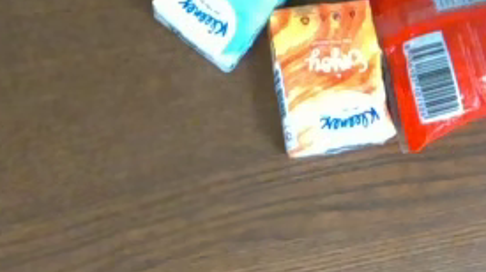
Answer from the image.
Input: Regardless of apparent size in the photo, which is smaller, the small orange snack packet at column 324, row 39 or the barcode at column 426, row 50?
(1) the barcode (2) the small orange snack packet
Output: (1)
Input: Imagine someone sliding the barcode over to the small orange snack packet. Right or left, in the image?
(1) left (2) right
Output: (1)
